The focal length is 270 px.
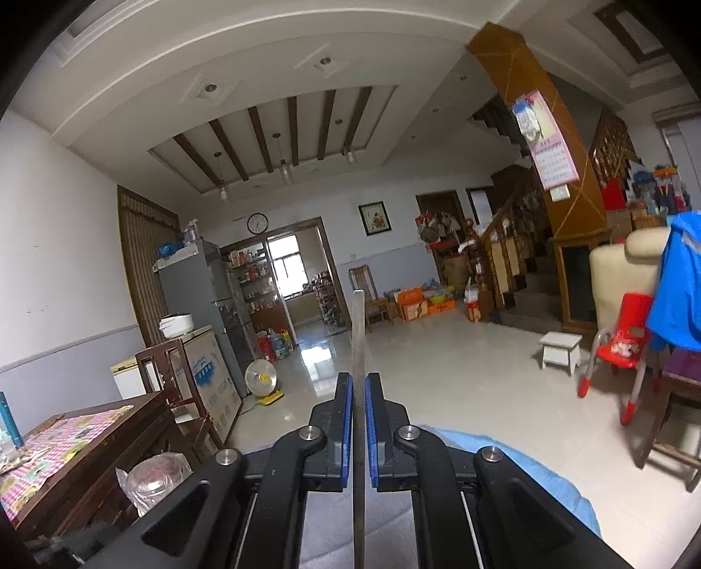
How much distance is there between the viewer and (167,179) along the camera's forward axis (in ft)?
7.491

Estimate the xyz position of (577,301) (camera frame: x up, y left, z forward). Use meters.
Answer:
(0.056, -1.668, 1.501)

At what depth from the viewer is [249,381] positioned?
7.583 feet

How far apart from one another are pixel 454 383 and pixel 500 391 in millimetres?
386

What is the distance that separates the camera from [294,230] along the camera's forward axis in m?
4.207

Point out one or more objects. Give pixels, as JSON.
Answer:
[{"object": "thin metal utensil handle", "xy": [358, 333]}]

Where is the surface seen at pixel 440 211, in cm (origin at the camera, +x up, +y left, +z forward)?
(178.6, -159.8, 455.7)

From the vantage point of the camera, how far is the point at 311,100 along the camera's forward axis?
210.2 centimetres

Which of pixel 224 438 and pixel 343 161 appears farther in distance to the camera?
pixel 343 161

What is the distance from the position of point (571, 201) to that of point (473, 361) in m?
1.477

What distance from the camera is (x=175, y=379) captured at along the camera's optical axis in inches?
50.49

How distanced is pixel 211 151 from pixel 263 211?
1751 millimetres

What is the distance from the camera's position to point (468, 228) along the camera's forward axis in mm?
2741

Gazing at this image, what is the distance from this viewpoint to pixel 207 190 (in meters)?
3.178

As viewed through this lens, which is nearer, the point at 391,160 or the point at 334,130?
the point at 334,130

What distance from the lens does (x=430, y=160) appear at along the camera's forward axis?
4.387 meters

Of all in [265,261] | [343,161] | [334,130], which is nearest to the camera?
[334,130]

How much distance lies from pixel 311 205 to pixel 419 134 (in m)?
2.128
